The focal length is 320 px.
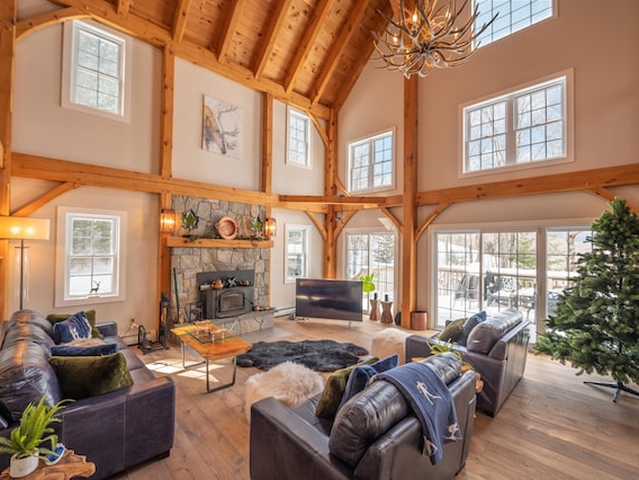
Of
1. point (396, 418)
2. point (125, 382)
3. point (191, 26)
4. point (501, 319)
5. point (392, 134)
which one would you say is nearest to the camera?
point (396, 418)

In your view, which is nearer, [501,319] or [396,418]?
[396,418]

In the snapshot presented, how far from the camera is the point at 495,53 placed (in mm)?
5664

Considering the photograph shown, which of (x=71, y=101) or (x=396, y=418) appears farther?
(x=71, y=101)

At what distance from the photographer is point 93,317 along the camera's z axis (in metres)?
4.10

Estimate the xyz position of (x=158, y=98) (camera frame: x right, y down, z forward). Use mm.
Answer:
(-2811, -2467, 5706)

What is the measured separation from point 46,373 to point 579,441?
4196 mm

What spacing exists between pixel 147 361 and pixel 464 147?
641 centimetres

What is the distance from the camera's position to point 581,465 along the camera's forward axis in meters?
2.43

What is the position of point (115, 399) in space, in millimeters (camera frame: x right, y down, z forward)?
(-1432, 1120, 2306)

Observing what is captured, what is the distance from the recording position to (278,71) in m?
7.28

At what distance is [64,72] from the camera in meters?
4.81

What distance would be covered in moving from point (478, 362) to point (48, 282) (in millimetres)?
5703

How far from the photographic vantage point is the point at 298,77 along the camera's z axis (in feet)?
24.7

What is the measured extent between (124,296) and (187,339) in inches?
79.9

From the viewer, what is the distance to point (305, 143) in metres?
8.06

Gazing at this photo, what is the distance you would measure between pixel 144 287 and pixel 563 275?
268 inches

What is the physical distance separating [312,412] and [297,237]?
19.2ft

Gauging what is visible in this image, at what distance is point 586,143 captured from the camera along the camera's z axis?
469 centimetres

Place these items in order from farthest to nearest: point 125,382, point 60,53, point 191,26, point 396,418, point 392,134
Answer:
point 392,134 > point 191,26 > point 60,53 > point 125,382 > point 396,418

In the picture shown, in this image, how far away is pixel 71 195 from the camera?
489 cm

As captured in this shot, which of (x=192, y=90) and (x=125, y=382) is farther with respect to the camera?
(x=192, y=90)

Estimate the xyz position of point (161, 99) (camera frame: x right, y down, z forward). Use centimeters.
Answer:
(-276, -246, 573)
